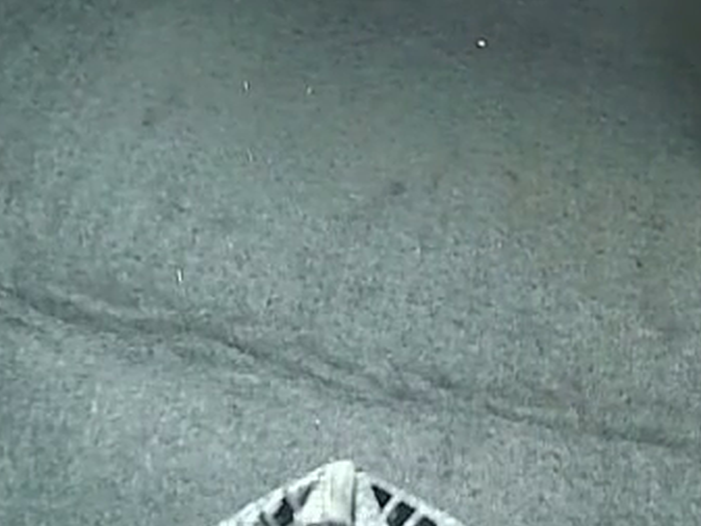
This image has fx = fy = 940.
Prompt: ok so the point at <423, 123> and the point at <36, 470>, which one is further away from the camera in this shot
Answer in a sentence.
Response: I'd go with the point at <423, 123>.

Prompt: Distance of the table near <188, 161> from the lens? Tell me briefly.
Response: Somewhere near 29 centimeters.

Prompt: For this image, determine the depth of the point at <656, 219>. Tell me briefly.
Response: Roughly 30 centimeters.

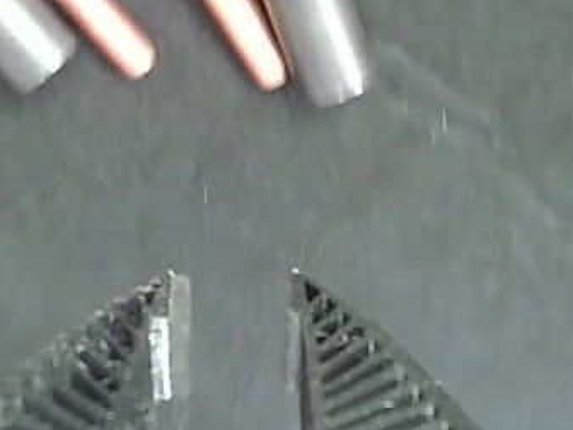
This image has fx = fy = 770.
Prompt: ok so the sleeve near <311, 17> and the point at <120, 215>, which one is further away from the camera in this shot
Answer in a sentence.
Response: I'd go with the point at <120, 215>.

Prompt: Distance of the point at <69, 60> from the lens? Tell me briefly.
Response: Somewhere near 18 centimeters.

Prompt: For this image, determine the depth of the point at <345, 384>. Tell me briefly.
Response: Roughly 11 centimeters.

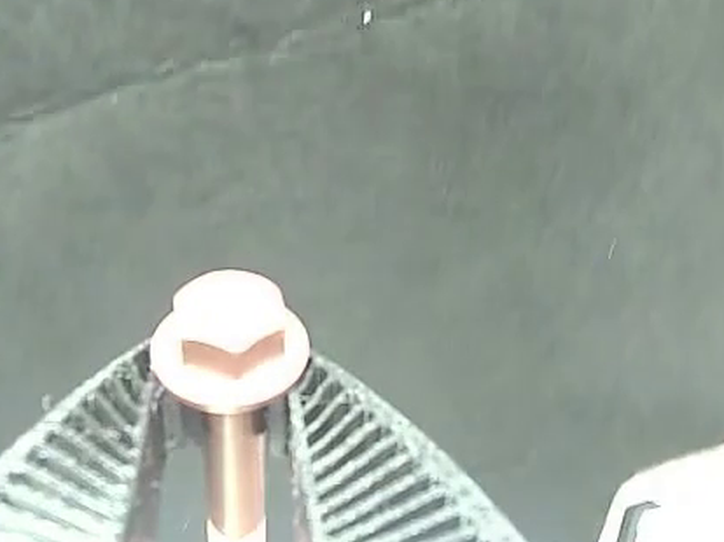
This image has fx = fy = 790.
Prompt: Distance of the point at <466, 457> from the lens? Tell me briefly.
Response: Somewhere near 31 centimeters.

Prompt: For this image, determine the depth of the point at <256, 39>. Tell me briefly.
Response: Roughly 29 centimeters.

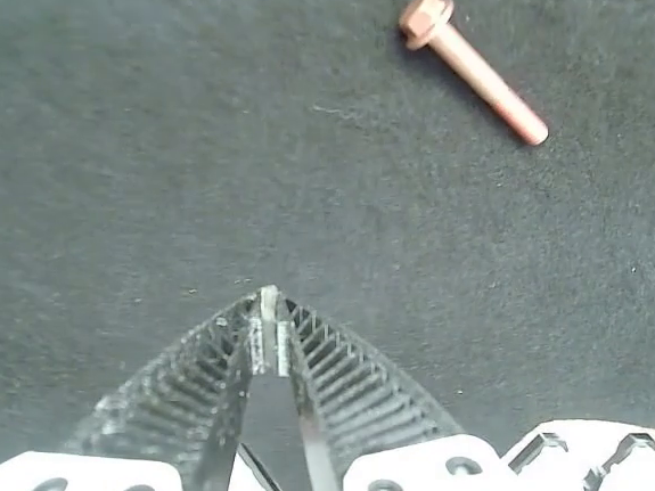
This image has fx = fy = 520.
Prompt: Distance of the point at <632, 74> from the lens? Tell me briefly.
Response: Somewhere near 20 centimeters.

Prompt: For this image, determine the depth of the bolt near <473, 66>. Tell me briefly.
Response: Roughly 19 centimeters.

